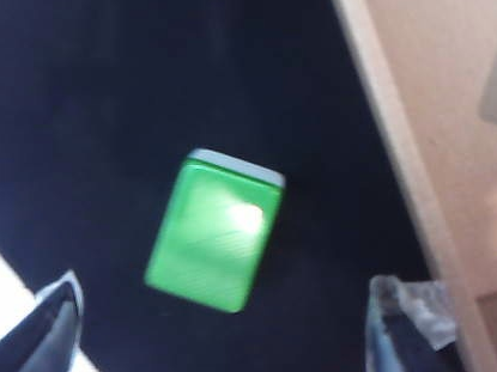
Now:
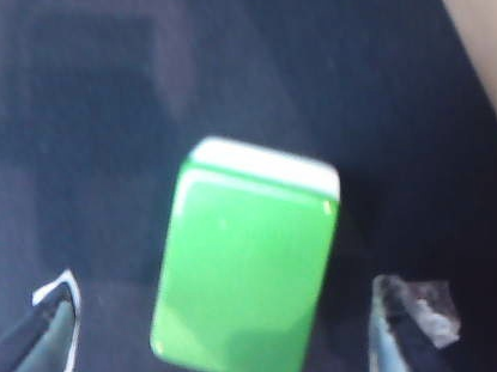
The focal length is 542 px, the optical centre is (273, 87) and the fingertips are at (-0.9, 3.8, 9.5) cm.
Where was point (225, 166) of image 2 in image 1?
[210, 162]
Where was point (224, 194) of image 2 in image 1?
[207, 176]
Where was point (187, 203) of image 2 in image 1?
[182, 181]
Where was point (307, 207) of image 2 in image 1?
[260, 189]
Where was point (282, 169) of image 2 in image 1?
[245, 167]
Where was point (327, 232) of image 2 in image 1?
[273, 206]
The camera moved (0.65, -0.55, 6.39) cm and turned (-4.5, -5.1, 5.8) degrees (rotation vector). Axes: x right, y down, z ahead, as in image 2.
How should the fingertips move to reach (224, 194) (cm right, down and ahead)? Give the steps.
Same point in image 1: (207, 176)
Lens distortion: small
Corrected for the turn = (207, 176) rotated by (4.5, 5.1, -5.8) degrees = (263, 136)
Disparity in y = 136 - 194 = -58 px
Pixels from centre = 136 - 87 = 49 px
Depth = (focal length * move down - pixels from centre * move ahead) / disparity = (542 * (-0.55) - 49 * 6.39) / (-58) = (-298.1 - 313.11) / (-58) = -611.21 / (-58) = 10.5 cm
Right of the camera = (x - centre x) * depth / focal length = (224 - 273) * 10.5 / 542 = -0.9 cm
Down from the camera = (y - centre y) * depth / focal length = (194 - 87) * 10.5 / 542 = 2.1 cm
Offset = (right, down, depth) - fingertips = (-0.9, 2.1, 10.5) - (-0.9, 3.8, 9.5) = (0.0, -1.7, 1.0) cm
Between the fingers? no
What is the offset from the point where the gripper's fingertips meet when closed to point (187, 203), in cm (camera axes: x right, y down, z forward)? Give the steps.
Same point in image 1: (182, 181)
Lens distortion: small
Corrected for the turn = (182, 181) rotated by (4.5, 5.1, -5.8) degrees = (239, 143)
Disparity in y = 143 - 203 = -60 px
Pixels from centre = 143 - 87 = 56 px
Depth = (focal length * move down - pixels from centre * move ahead) / disparity = (542 * (-0.55) - 56 * 6.39) / (-60) = (-298.1 - 357.84) / (-60) = -655.94 / (-60) = 10.9 cm
Right of the camera = (x - centre x) * depth / focal length = (187 - 273) * 10.9 / 542 = -1.7 cm
Down from the camera = (y - centre y) * depth / focal length = (203 - 87) * 10.9 / 542 = 2.3 cm
Offset = (right, down, depth) - fingertips = (-1.7, 2.3, 10.9) - (-0.9, 3.8, 9.5) = (-0.8, -1.5, 1.4) cm
Between the fingers? no
